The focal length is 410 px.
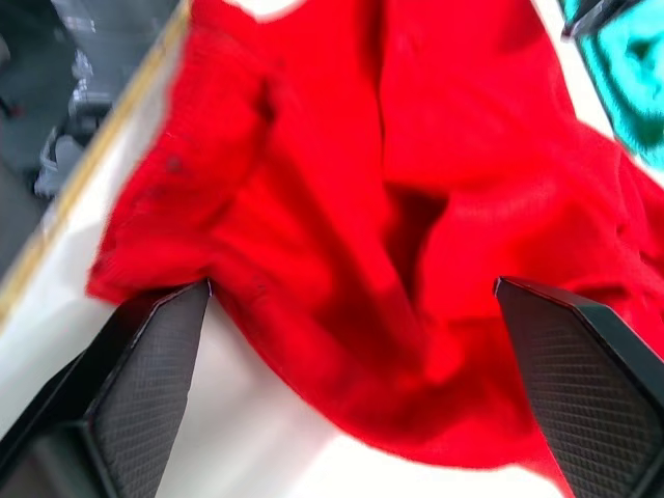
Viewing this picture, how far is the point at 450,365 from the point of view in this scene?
11.2 centimetres

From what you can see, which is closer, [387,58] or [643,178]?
[387,58]

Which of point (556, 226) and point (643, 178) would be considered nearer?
point (556, 226)

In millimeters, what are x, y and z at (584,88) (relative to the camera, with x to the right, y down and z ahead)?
(159, -99, 252)

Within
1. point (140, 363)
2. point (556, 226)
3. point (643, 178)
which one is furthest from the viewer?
point (643, 178)

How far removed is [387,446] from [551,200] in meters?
0.108

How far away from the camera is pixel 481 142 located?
150 mm

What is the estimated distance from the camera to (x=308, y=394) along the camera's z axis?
9.5 centimetres

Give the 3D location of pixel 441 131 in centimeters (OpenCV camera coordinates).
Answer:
(3.9, -4.1, 14.5)

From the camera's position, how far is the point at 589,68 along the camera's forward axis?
0.854ft

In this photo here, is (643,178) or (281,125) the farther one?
(643,178)

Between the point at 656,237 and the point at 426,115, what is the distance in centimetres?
13.5

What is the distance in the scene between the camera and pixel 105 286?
8.1 centimetres

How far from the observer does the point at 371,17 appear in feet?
0.506

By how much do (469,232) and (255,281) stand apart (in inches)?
2.77

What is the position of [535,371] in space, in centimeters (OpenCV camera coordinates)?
(4.3, 2.6, 8.4)

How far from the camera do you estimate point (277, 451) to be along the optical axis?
0.340 feet

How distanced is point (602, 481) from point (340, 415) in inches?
2.04

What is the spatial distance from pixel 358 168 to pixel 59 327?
0.309ft

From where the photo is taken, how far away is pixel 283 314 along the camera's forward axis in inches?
3.78

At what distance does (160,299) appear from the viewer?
0.072 m

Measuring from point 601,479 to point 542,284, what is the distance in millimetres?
40

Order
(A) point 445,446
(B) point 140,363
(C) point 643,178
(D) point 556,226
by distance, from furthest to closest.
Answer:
(C) point 643,178
(D) point 556,226
(A) point 445,446
(B) point 140,363
